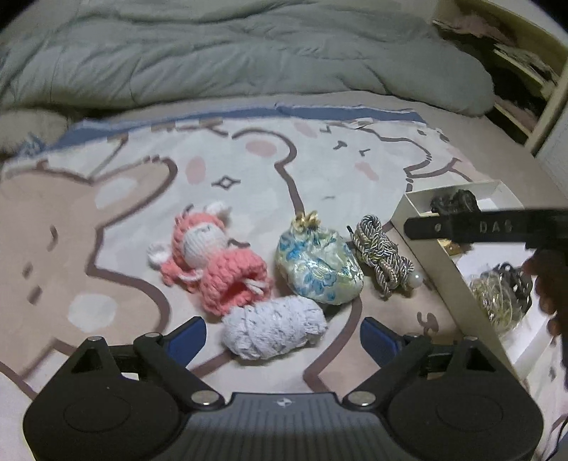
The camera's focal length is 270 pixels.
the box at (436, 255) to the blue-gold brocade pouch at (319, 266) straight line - 15.5 cm
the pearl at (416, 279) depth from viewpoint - 25.4 cm
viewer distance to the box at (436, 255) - 26.9 cm
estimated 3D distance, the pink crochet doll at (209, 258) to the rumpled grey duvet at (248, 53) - 54.6 cm
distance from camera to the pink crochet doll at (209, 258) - 22.5 cm
